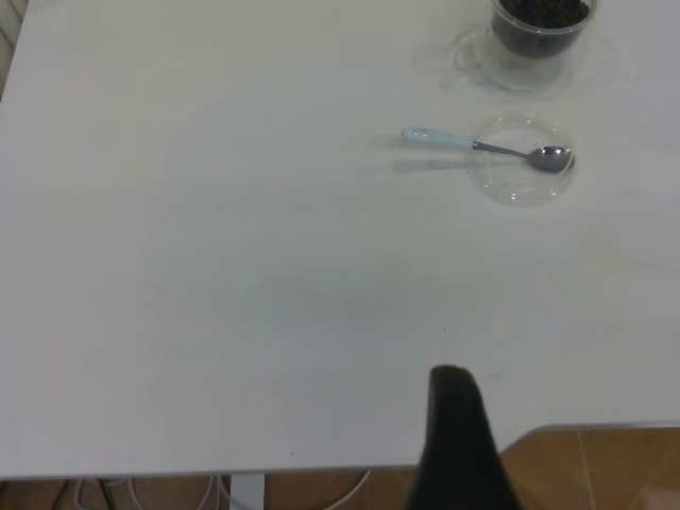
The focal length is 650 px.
**In this photo, does the wooden floor at (595, 468) lie less than 500 mm from the point the shot was taken from?**
No.

**In this photo, does the spoon at (478, 148) lie less than 200 mm from the point the shot was taken from?**
No.

**In this photo, does the surface at (400, 308) lie less than 1000 mm from the point the shot was taken from?**
Yes.

